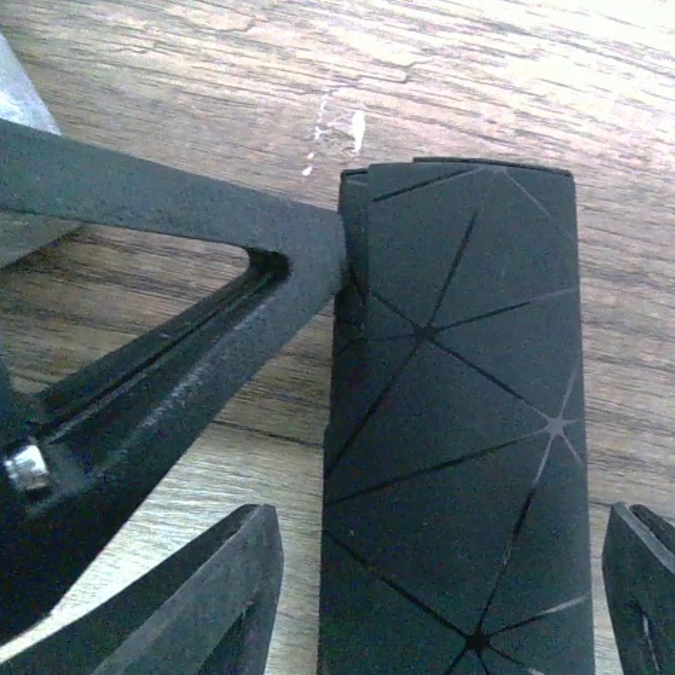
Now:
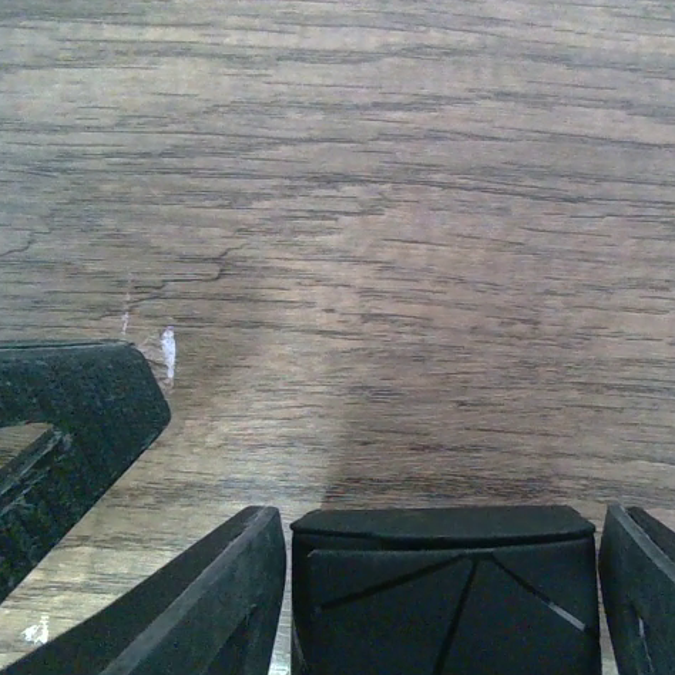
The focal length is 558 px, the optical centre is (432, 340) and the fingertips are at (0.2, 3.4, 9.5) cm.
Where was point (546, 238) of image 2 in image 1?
[658, 101]
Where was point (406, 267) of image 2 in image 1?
[553, 101]
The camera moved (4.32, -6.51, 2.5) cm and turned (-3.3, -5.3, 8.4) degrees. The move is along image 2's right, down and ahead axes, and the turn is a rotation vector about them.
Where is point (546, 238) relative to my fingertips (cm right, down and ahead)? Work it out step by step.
In image 1: (658, 101)
Lens distortion: small
With the camera's turn undone = (658, 101) rotated by (3.3, 5.3, -8.4) degrees = (685, 14)
Disparity in y = 14 - 238 = -224 px
Pixels from centre = 14 - 340 = -326 px
Depth = (focal length · move down - pixels from centre · move ahead) / disparity = (558 · (-6.51) - (-326) · 2.5) / (-224) = (-3632.58 - (-815)) / (-224) = -2817.58 / (-224) = 12.6 cm
Right of the camera = (x - centre x) · depth / focal length = (546 - 432) · 12.6 / 558 = 2.6 cm
Down from the camera = (y - centre y) · depth / focal length = (238 - 340) · 12.6 / 558 = -2.3 cm
Offset = (right, down, depth) - fingertips = (2.6, -2.3, 12.6) - (0.2, 3.4, 9.5) = (2.4, -5.7, 3.1) cm
Between the fingers? no
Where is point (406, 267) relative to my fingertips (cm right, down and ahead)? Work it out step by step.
In image 1: (553, 101)
Lens distortion: small
With the camera's turn undone = (553, 101) rotated by (3.3, 5.3, -8.4) degrees = (571, 36)
Disparity in y = 36 - 267 = -231 px
Pixels from centre = 36 - 340 = -304 px
Depth = (focal length · move down - pixels from centre · move ahead) / disparity = (558 · (-6.51) - (-304) · 2.5) / (-231) = (-3632.58 - (-760)) / (-231) = -2872.58 / (-231) = 12.4 cm
Right of the camera = (x - centre x) · depth / focal length = (406 - 432) · 12.4 / 558 = -0.6 cm
Down from the camera = (y - centre y) · depth / focal length = (267 - 340) · 12.4 / 558 = -1.6 cm
Offset = (right, down, depth) - fingertips = (-0.6, -1.6, 12.4) - (0.2, 3.4, 9.5) = (-0.8, -5.0, 2.9) cm
Between the fingers? no
